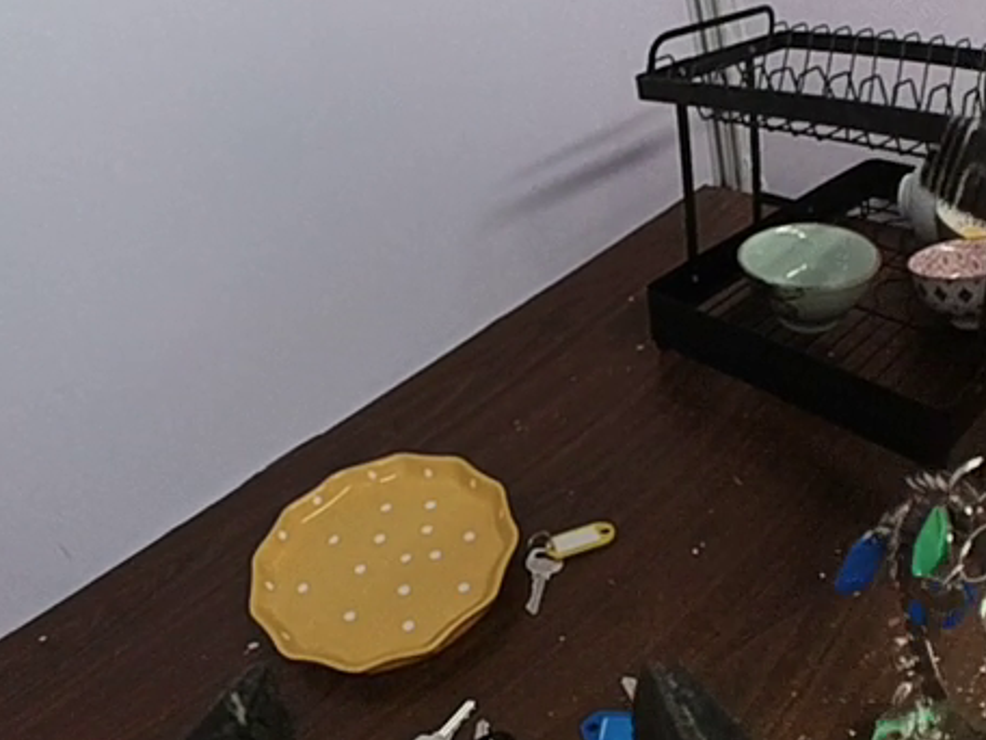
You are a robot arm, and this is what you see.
How far in front of the tool tip does the orange dotted round plate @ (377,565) sit along the approach axis, ignoring sideways offset?
A) 474 millimeters B) 203 millimeters C) 311 millimeters D) 133 millimeters
Answer:
C
Which gripper-frame move puts the fingers right at the blue-tagged key @ (606,732)?
A) 77 millimeters left / 259 millimeters down / 161 millimeters forward B) 77 millimeters right / 259 millimeters down / 161 millimeters forward C) 77 millimeters right / 259 millimeters up / 161 millimeters forward D) 77 millimeters left / 259 millimeters up / 161 millimeters forward
Answer:
B
State the lateral offset of the orange dotted round plate with respect to the gripper tips.
A) 63 millimeters left B) 63 millimeters right
Answer:
A
